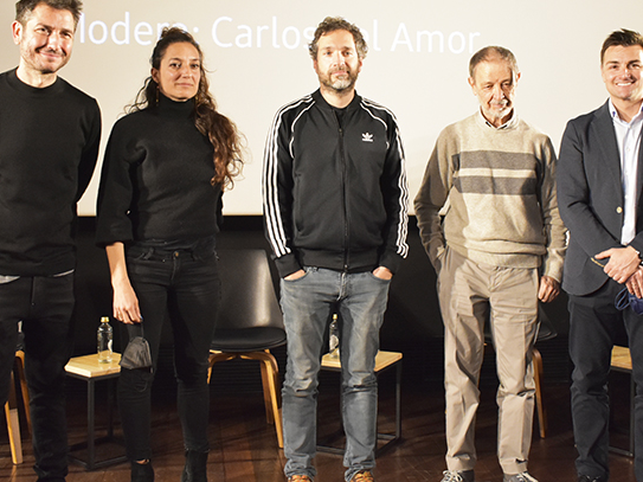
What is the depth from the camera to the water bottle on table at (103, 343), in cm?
350.0
